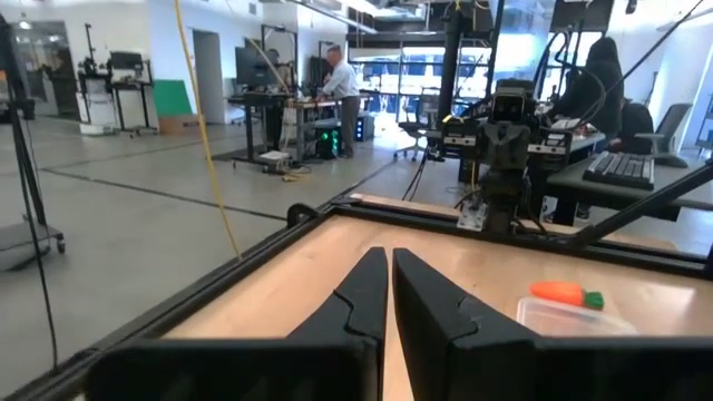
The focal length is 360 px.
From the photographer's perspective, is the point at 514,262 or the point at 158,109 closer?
the point at 514,262

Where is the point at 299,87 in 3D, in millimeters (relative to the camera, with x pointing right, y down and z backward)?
(-784, -1509, -4684)

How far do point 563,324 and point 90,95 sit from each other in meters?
6.92

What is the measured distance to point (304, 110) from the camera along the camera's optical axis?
469.8cm

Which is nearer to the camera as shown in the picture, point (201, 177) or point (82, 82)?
point (201, 177)

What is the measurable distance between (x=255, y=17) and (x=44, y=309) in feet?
16.30

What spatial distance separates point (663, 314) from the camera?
509mm

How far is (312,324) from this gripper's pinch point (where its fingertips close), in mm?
49

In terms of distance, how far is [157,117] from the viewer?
5855 millimetres

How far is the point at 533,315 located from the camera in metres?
0.44

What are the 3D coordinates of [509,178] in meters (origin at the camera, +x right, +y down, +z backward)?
(0.288, -0.047, -0.689)

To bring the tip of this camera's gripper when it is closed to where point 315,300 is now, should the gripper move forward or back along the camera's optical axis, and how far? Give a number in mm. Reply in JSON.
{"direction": "forward", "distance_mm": 405}

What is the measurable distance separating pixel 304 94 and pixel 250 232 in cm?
256.4

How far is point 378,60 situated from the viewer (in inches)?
197.58

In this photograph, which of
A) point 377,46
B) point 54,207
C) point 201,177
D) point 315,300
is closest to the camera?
point 315,300

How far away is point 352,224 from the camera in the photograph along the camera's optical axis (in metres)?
0.79

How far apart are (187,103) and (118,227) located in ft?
12.40

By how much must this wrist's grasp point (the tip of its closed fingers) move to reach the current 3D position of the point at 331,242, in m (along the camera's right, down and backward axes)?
(-0.064, 0.056, -0.592)

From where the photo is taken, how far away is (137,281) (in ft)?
6.76

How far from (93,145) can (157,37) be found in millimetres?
1926

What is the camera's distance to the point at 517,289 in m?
0.56

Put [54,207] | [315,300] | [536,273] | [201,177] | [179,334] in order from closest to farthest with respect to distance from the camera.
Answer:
[179,334] → [315,300] → [536,273] → [54,207] → [201,177]

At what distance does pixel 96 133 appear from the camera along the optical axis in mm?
5797

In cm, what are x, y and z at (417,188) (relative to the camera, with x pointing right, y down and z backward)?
(57.0, -14.4, -356.3)

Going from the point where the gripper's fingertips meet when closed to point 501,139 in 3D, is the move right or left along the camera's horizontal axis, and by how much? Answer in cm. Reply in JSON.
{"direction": "right", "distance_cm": 19.2}

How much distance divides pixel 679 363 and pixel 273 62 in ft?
16.20

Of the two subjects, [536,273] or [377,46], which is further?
[377,46]
